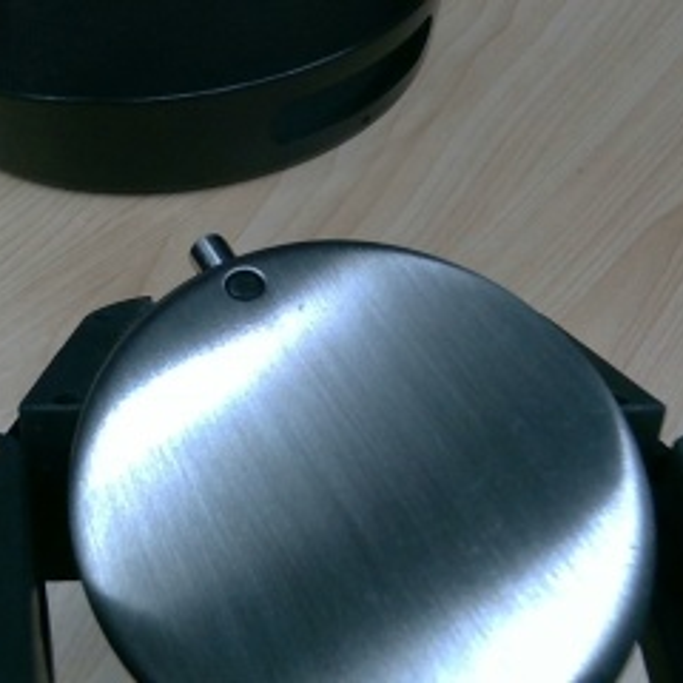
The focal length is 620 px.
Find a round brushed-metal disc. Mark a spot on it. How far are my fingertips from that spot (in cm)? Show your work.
Where the fingertips would meet: at (311, 382), depth ≈ 11.4 cm
Round brushed-metal disc: at (362, 490), depth ≈ 6.7 cm
Ahead = object depth − fingertip depth = 6.7 − 11.4 = -4.7 cm
Right of the fingertips ≈ 0.2 cm
Down from the fingertips ≈ 0.9 cm
Straight-line distance = √(ahead² + right² + down²) = √((-4.7)² + 0.2² + 0.9²) = 4.8 cm
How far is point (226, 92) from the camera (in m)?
0.200
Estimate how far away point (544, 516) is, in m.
0.065
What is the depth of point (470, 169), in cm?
23.8
